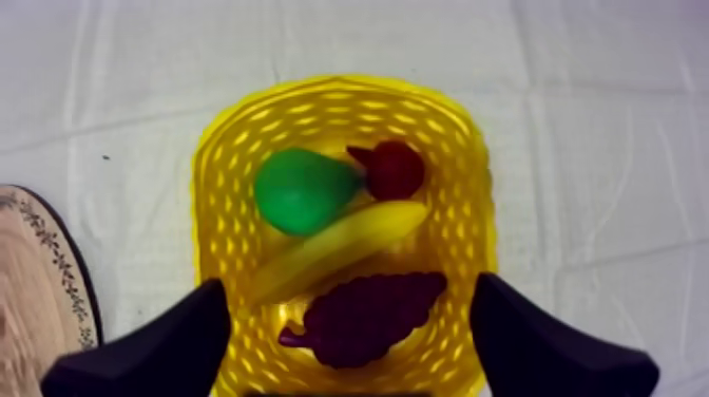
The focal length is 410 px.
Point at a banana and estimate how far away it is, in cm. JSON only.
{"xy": [338, 248], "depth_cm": 29.8}
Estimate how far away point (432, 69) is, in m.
0.352
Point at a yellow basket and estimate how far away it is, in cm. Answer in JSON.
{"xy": [338, 89], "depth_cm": 25.0}
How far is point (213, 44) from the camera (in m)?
0.349
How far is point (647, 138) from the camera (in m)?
0.354
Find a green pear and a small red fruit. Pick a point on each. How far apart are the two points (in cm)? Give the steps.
Green pear: pixel (304, 190), depth ≈ 27.9 cm
Small red fruit: pixel (393, 169), depth ≈ 30.1 cm
Difference in the image plane ≈ 6.4 cm
Depth difference = 30.1 - 27.9 = 2.2 cm
Straight-line distance = √(difference in the image plane² + depth difference²) = √(6.4² + 2.2²) = 6.8 cm
